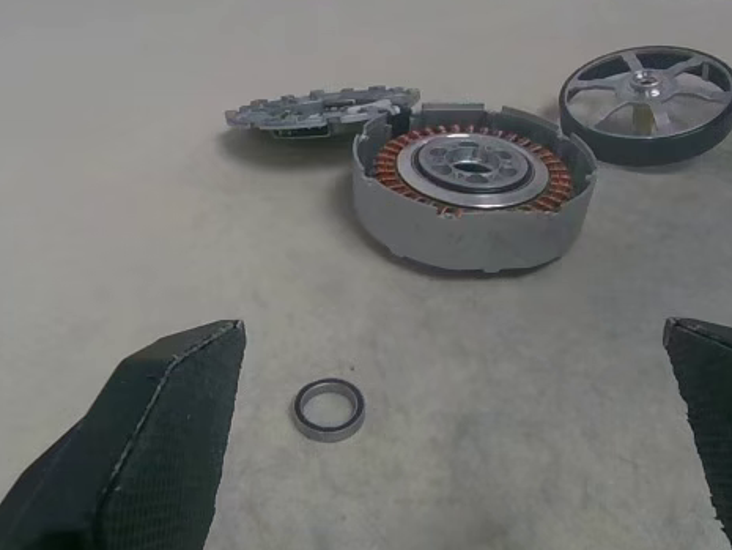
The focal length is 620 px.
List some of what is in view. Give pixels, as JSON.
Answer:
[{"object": "small ring", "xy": [326, 408]}]

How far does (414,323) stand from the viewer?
0.176 metres

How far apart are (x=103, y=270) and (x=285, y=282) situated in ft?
0.184

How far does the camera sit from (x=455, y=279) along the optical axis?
191 millimetres

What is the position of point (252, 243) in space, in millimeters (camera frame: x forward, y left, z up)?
(202, 36, 10)

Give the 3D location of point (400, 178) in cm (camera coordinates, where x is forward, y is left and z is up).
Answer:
(20.7, -1.2, 3.2)

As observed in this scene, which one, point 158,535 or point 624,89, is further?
point 624,89

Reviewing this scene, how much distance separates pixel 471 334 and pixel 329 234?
0.202 ft

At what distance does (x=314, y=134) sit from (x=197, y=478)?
0.589ft

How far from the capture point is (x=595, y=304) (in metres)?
0.183

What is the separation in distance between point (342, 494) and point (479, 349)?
0.057 m

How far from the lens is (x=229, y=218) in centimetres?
21.3

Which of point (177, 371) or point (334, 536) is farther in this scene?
point (334, 536)

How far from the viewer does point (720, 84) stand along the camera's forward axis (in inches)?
10.35

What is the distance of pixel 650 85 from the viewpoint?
26.2 centimetres

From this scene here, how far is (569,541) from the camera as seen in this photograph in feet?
0.407

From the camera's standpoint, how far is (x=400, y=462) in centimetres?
14.0
